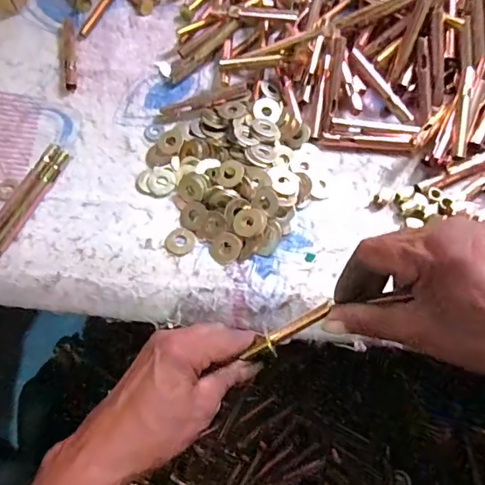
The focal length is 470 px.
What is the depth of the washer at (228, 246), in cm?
39.3
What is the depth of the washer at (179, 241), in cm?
39.9
